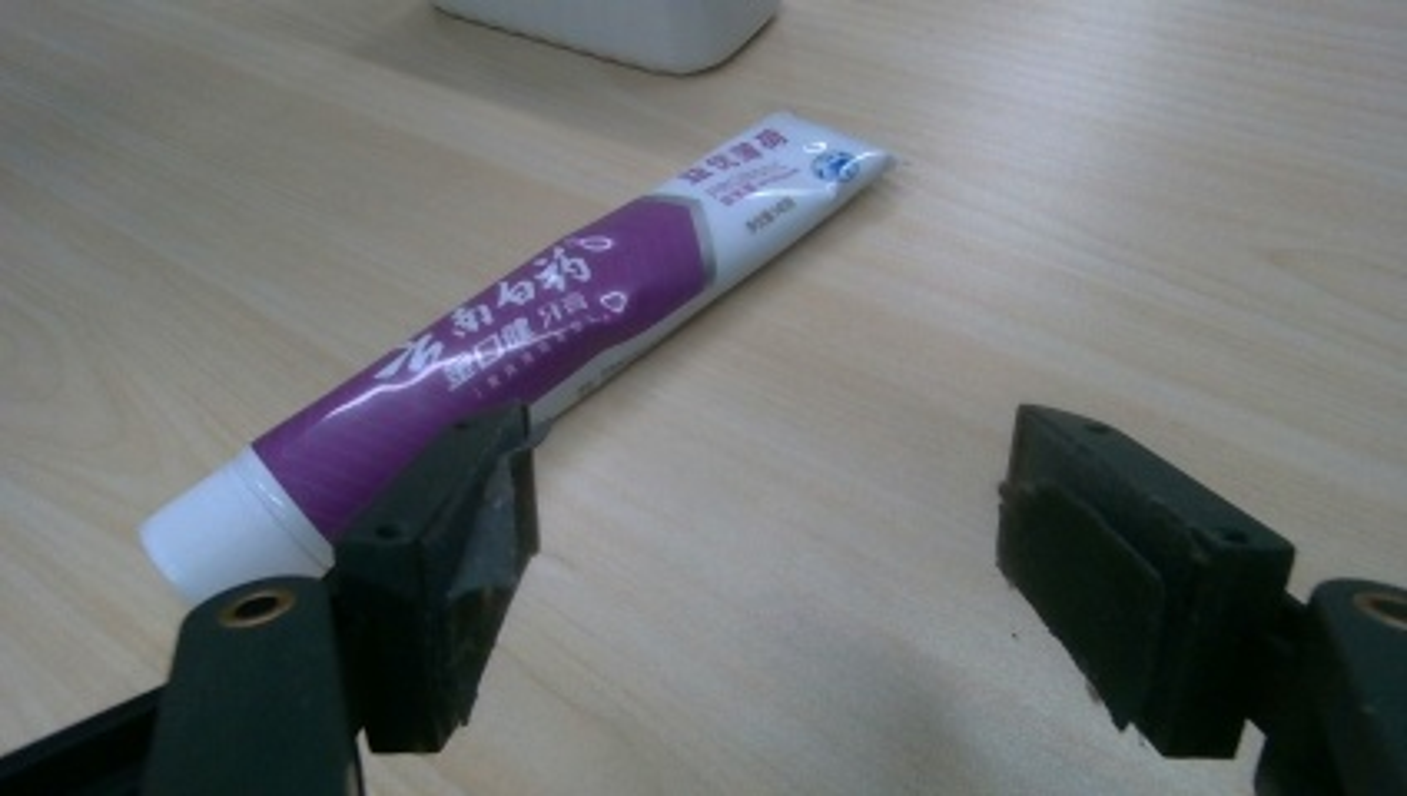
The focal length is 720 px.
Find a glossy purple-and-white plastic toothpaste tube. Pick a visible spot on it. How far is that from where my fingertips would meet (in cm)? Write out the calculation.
Where the fingertips would meet: pixel (759, 439), depth ≈ 11.2 cm
Glossy purple-and-white plastic toothpaste tube: pixel (539, 339), depth ≈ 15.5 cm
Ahead = object depth − fingertip depth = 15.5 − 11.2 = 4.3 cm
Right of the fingertips ≈ -4.4 cm
Down from the fingertips ≈ -1.9 cm
Distance = √(ahead² + right² + down²) = √(4.3² + (-4.4)² + (-1.9)²) = 6.4 cm
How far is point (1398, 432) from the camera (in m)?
0.15
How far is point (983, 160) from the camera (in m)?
0.22
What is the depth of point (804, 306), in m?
0.19
